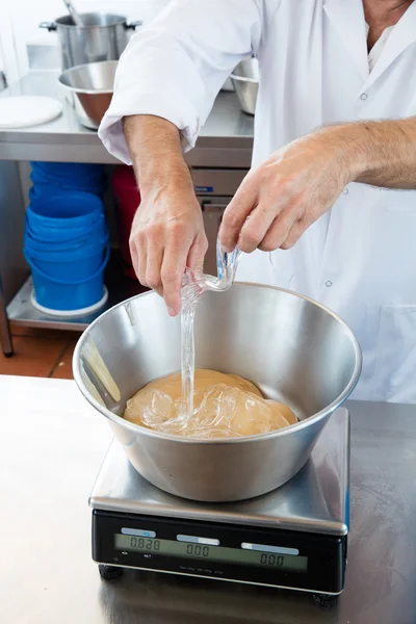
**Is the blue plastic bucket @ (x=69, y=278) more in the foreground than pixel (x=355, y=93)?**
no

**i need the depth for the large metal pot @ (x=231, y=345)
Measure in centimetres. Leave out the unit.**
158

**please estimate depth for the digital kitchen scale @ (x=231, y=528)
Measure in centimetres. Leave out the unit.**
132

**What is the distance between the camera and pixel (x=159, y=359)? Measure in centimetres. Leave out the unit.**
156

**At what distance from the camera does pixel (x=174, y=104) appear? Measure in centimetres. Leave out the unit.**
168

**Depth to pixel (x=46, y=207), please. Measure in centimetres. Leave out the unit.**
304

